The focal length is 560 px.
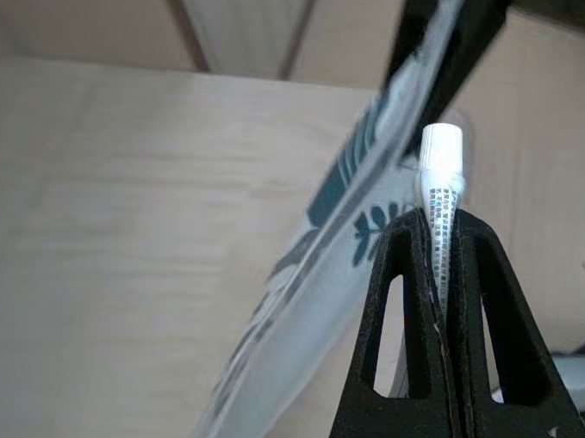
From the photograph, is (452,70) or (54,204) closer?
(452,70)

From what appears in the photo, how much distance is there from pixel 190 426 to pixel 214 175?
15.0cm

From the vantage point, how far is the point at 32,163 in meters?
0.386

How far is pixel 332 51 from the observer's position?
1.467 metres

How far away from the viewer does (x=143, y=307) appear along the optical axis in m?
0.320

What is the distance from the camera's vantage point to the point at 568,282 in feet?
3.358

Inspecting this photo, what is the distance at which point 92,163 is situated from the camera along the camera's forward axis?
1.245 feet

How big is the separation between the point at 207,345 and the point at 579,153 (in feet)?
3.665

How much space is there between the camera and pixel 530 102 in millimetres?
1243

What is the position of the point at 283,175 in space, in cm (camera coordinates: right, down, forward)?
(-0.4, -2.7, 34.9)

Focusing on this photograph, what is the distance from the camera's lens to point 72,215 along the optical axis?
1.182 feet

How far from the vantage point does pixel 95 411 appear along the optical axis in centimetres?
29.3

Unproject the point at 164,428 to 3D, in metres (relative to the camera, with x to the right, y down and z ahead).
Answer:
(-0.062, 0.103, 0.282)

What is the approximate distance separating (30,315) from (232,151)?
5.76 inches

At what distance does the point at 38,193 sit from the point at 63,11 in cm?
11.9

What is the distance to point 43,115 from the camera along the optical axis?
1.334ft

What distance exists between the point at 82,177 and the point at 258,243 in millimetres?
125

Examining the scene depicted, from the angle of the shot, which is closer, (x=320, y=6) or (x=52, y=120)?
(x=52, y=120)

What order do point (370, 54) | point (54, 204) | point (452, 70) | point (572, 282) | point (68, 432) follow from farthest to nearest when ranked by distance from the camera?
point (370, 54), point (572, 282), point (54, 204), point (68, 432), point (452, 70)

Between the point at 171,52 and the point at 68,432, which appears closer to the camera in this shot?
the point at 68,432

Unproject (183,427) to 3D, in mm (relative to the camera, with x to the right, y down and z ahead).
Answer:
(-52, 102, 281)

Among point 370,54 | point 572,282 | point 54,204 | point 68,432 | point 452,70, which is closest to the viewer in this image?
point 452,70

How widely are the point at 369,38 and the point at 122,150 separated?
1.217 meters
